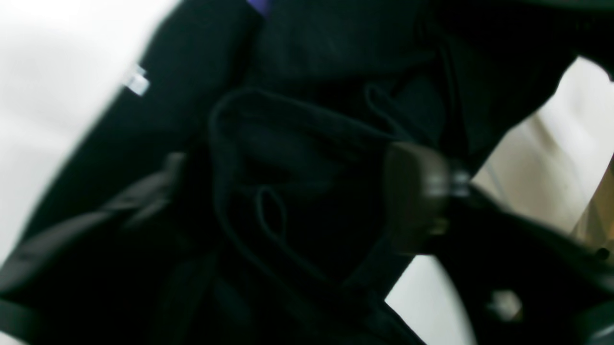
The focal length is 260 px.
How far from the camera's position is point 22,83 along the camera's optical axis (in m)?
0.106

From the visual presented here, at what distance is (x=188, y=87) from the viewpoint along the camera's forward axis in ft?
0.403

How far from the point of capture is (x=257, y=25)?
0.125m

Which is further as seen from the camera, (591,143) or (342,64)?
(591,143)

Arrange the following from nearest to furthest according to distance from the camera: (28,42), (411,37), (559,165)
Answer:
(28,42) → (411,37) → (559,165)

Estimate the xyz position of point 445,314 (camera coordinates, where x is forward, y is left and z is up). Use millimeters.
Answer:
(204, -105, -109)

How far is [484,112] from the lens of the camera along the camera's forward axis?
161mm

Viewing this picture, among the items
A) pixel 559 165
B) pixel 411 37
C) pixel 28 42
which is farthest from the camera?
pixel 559 165

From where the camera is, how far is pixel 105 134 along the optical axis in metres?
0.117

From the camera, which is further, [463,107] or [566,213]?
[566,213]

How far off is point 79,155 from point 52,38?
0.050 meters

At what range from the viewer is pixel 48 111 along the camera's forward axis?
0.110 meters

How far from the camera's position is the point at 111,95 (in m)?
0.116

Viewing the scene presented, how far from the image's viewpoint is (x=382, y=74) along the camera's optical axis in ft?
0.480

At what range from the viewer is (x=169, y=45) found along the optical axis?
0.117 m

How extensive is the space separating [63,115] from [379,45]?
15.6 centimetres

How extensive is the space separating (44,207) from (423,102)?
20.0cm

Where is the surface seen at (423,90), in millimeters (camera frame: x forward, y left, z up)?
(157, -67, 51)

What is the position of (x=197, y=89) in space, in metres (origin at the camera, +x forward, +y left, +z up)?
(0.124, 0.055, 0.041)

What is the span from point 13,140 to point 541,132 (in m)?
0.324

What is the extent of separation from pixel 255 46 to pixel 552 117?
0.762 feet

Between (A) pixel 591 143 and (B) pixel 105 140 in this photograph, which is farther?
(A) pixel 591 143
